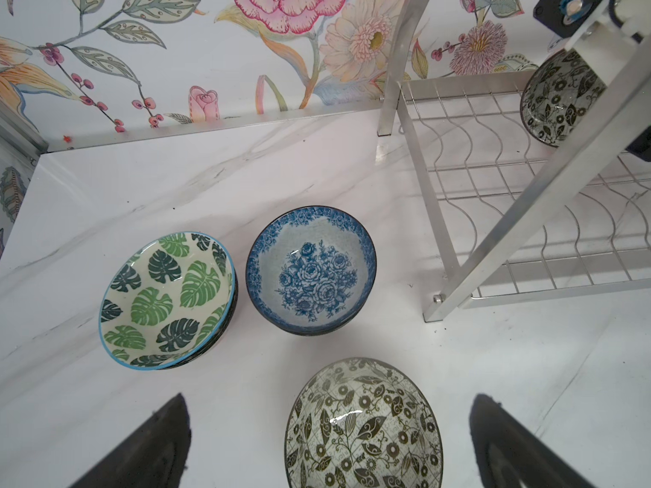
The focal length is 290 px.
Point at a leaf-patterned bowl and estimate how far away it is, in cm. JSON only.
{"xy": [361, 443], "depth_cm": 23.9}
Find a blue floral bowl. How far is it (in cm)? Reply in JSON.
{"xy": [313, 258], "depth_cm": 30.5}
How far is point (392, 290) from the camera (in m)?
0.321
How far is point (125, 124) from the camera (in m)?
0.452
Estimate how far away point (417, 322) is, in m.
0.305
